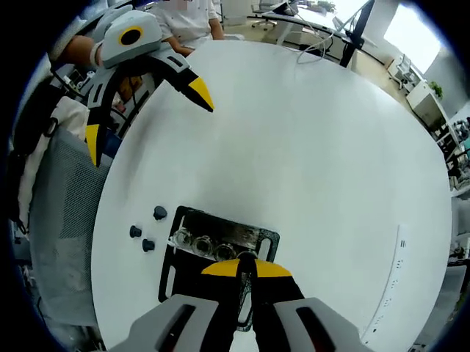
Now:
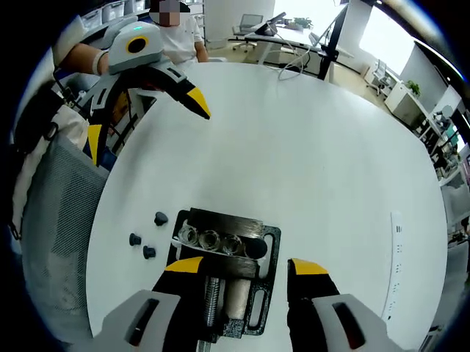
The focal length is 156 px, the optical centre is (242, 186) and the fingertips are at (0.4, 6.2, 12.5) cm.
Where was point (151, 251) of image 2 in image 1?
[150, 244]
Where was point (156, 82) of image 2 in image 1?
[156, 71]
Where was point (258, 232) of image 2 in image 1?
[253, 241]
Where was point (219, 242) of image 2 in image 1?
[212, 249]
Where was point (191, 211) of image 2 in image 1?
[188, 211]
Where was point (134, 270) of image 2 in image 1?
[135, 262]
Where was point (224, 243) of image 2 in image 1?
[217, 250]
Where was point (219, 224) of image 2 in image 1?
[214, 230]
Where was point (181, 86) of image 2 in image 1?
[183, 76]
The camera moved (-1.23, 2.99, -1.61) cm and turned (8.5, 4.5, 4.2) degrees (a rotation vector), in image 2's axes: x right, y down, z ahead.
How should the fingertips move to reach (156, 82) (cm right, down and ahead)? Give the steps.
In image 1: (156, 71)
Lens distortion: too large to triangulate
Estimated depth ≈ 16.2 cm
Right of the camera ≈ -12.4 cm
Down from the camera ≈ -15.0 cm
Offset = (right, down, depth) - fingertips = (-12.4, -15.0, 16.2) - (0.4, 6.2, 12.5) = (-12.8, -21.2, 3.7) cm
Would closing now pinch that exact spot? no
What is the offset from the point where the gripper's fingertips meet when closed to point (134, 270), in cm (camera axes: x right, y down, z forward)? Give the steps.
In image 1: (135, 262)
Lens distortion: too large to triangulate
Estimated depth ≈ 16.0 cm
Right of the camera ≈ -15.7 cm
Down from the camera ≈ 12.3 cm
Offset = (right, down, depth) - fingertips = (-15.7, 12.3, 16.0) - (0.4, 6.2, 12.5) = (-16.1, 6.1, 3.5) cm
Would closing now pinch that exact spot? no
